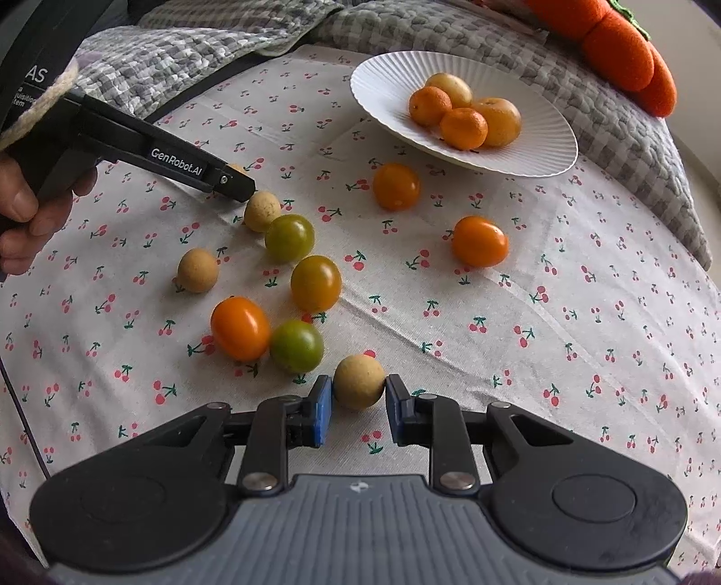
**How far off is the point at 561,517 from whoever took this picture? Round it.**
0.04m

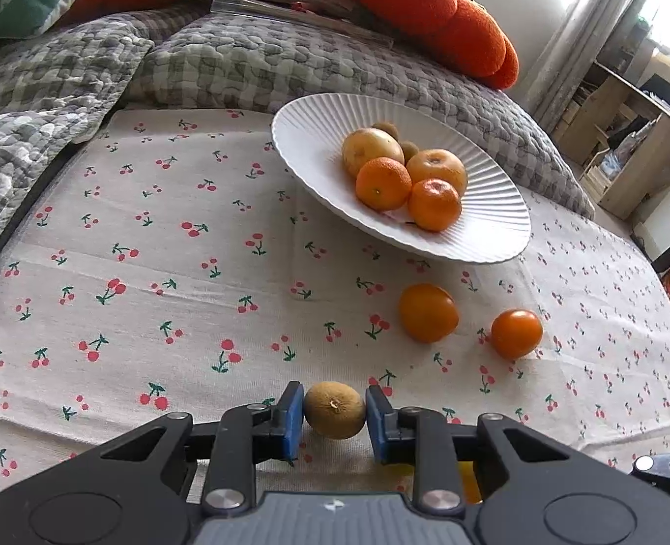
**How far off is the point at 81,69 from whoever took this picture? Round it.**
0.23m

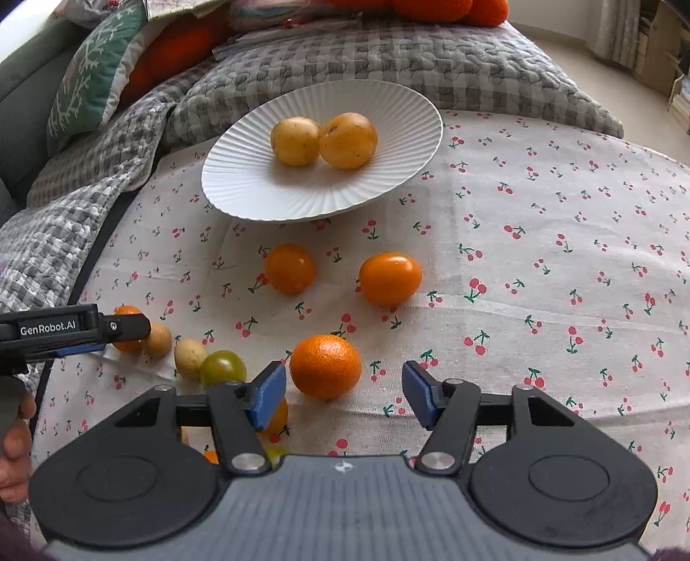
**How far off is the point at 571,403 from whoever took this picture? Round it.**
0.15m

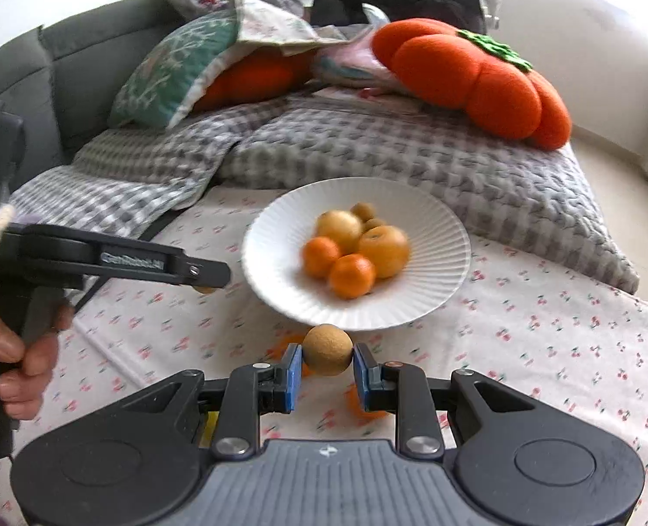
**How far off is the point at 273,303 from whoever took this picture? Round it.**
0.25m

